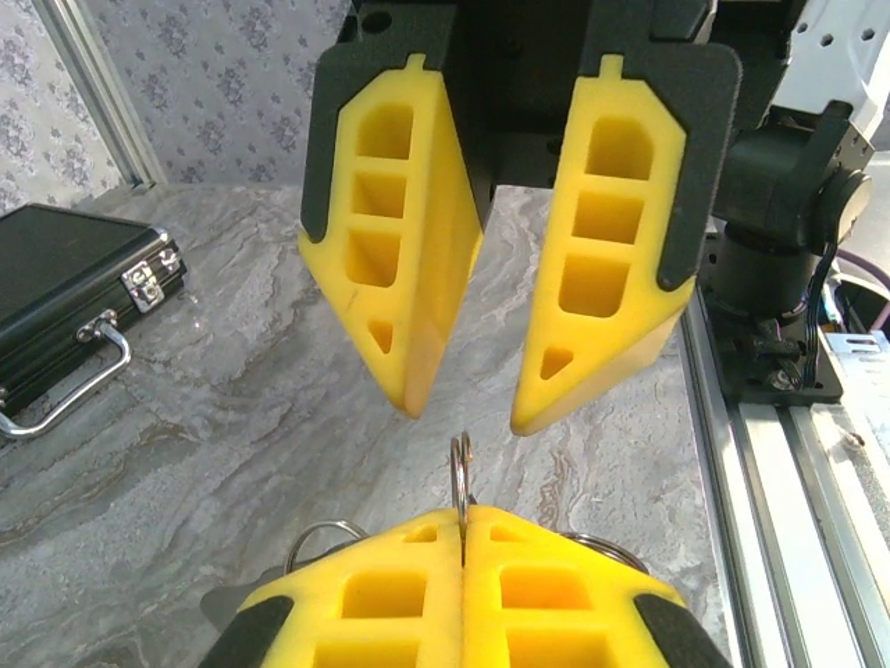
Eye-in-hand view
Ignoring sideways offset, the metal handle at (100, 327) is ahead of the fingertips along the gripper's axis by 323 mm.
The metal handle at (100, 327) lies to the gripper's left.
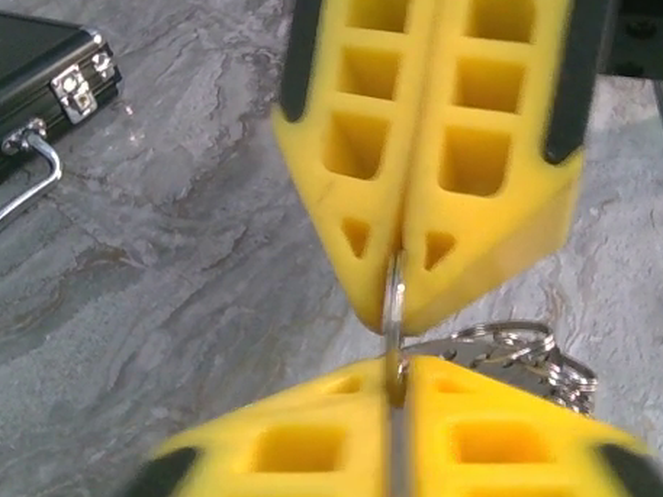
Ignoring sideways offset, the metal handle at (26, 139) is ahead of the fingertips along the gripper's axis by 307 mm.
The metal handle at (26, 139) lies to the gripper's left.
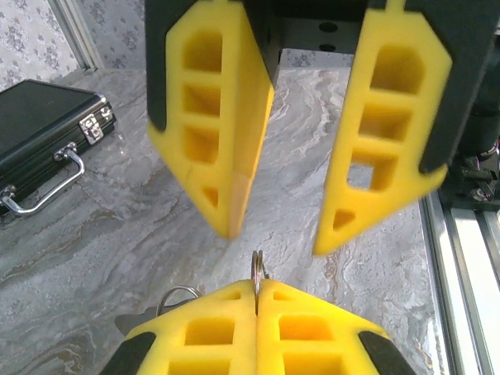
Ignoring sideways offset, the metal handle at (4, 196) is ahead of the fingertips along the gripper's axis by 266 mm.
The metal handle at (4, 196) lies to the gripper's left.
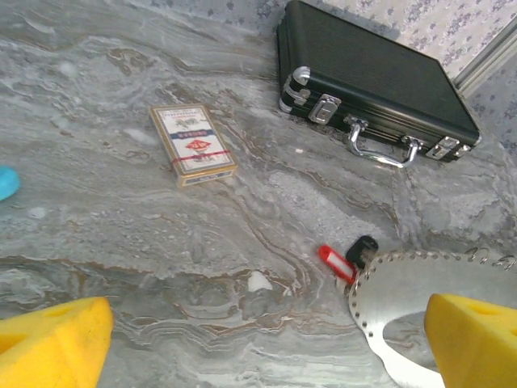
Ignoring sideways offset, the red tag at (345, 270) is ahead of the fingertips along the gripper's axis by 173 mm.
The red tag at (345, 270) lies to the gripper's right.
